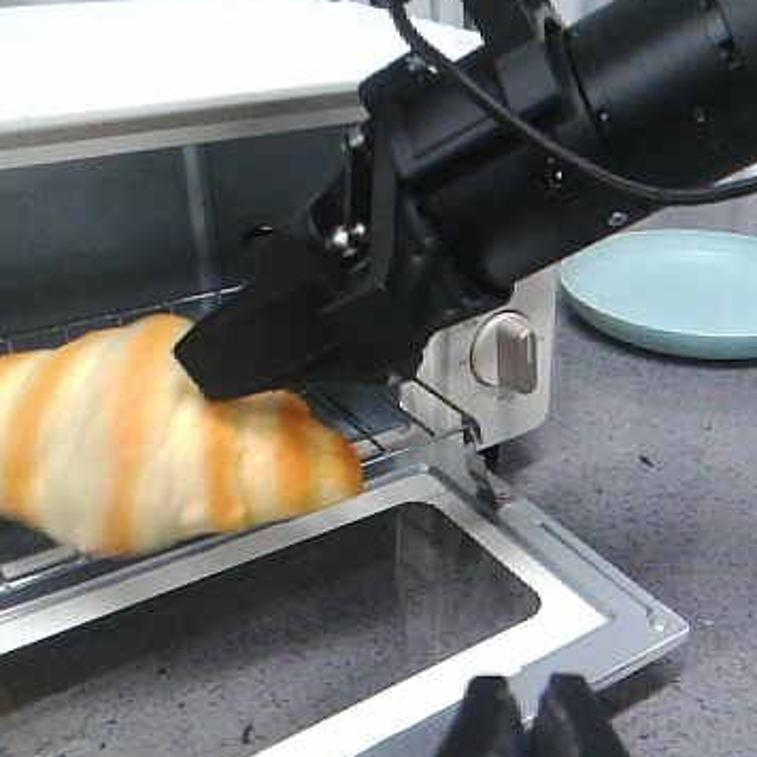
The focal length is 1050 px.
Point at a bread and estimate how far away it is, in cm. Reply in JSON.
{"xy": [90, 441], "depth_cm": 31.6}
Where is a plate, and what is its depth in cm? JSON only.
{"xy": [704, 294], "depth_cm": 73.2}
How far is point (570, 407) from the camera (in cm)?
59.8
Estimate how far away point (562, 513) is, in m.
0.505
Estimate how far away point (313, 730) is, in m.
0.333
